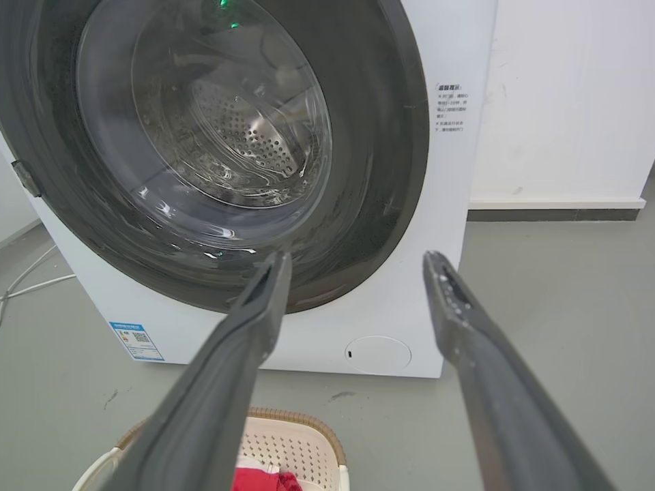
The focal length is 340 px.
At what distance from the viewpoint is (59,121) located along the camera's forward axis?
401 millimetres

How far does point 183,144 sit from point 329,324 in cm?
34.2

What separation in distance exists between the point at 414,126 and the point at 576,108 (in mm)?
830

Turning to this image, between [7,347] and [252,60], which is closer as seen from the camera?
[252,60]

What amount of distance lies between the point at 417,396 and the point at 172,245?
49.0 centimetres

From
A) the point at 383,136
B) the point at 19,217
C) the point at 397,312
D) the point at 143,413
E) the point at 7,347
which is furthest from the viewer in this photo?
the point at 19,217

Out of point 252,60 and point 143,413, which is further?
point 143,413

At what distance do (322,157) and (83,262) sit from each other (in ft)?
1.438

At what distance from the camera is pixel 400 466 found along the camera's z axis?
20.52 inches

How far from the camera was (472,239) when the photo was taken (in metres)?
0.987

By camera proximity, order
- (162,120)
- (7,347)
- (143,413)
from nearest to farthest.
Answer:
(162,120), (143,413), (7,347)

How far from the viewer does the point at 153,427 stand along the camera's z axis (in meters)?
0.065

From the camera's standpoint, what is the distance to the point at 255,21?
1.063 ft

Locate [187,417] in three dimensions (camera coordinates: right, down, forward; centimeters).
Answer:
(-2.7, 3.3, 6.7)

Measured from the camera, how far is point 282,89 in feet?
1.272

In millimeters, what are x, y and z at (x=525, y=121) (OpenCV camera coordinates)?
(542, -341, 878)

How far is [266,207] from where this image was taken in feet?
1.549

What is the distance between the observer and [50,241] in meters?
1.267

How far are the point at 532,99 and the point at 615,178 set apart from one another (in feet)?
1.201

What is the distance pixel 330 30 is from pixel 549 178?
94.5 cm

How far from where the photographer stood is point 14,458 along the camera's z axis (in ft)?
1.986

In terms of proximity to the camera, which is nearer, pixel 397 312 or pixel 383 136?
pixel 383 136

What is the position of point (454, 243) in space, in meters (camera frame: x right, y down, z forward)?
(0.162, -0.003, 0.422)
